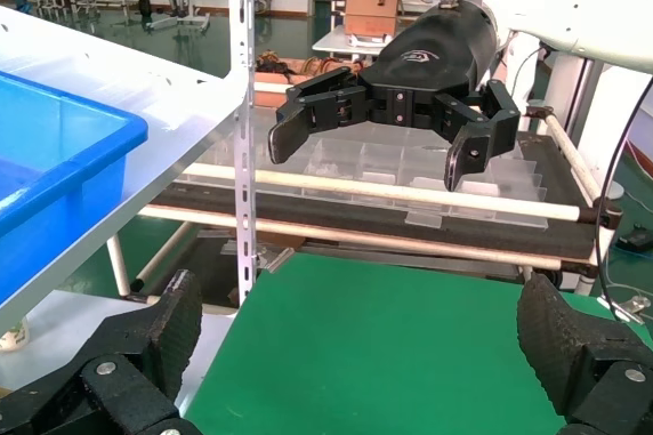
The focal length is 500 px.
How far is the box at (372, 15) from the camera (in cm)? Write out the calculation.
Real size ≈ 32.1 cm
Opposite edges: (345, 15), (396, 16)
Size in the image = √((396 - 345)² + (16 - 15)²) = 51 px
Depth = focal length · real size / size in the image = 500 · 32.1 / 51 = 314.7 cm
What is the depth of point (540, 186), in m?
1.09
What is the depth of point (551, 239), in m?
0.98
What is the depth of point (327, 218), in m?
1.04
